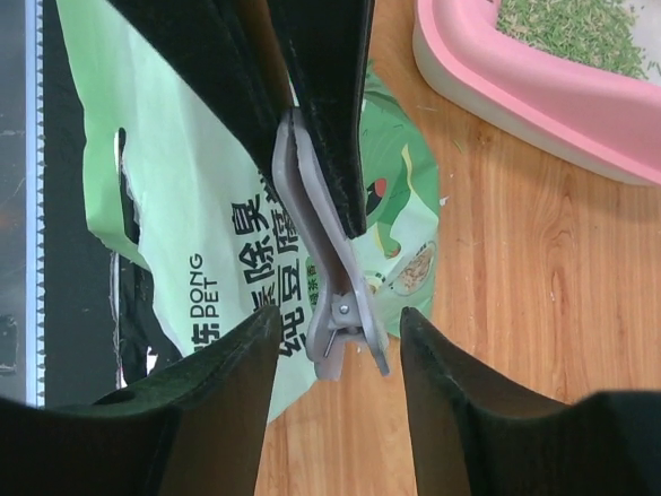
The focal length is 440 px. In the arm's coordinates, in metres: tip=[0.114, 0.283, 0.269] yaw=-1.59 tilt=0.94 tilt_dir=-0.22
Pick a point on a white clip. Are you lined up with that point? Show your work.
White clip: pixel (345, 318)
Where the gripper would land if it went straight down: (339, 319)
Error right in the image: about 0.000 m
Error up in the image: about 0.001 m
Image right, in the arm's axes = (cos(yaw), sin(yaw)) = (cos(-1.59), sin(-1.59)) = (-0.019, -1.000)
Image up, in the arm's axes = (-sin(yaw), cos(yaw)) = (1.000, -0.019)
Move = error right * image right + error up * image up = 0.000 * (-0.019, -1.000) + 0.001 * (1.000, -0.019) = (0.001, 0.000) m
New position = tip + move = (0.114, 0.283) + (0.001, 0.000) = (0.115, 0.283) m
Length of the move = sqrt(0.001^2 + 0.000^2) = 0.001 m
Lined up (within 0.02 m)? 0.001 < 0.02, so yes
